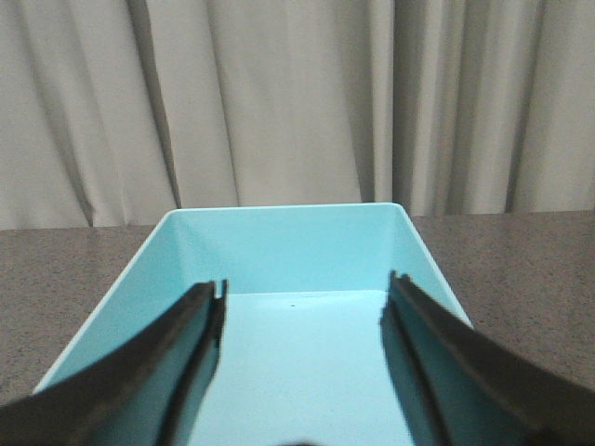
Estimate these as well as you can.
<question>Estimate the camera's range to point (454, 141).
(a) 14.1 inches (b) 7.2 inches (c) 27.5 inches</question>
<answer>c</answer>
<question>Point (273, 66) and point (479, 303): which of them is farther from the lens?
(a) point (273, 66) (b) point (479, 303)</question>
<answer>a</answer>
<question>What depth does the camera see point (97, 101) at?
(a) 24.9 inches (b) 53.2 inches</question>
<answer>a</answer>
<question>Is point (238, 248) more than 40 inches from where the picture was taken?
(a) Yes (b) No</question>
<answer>b</answer>
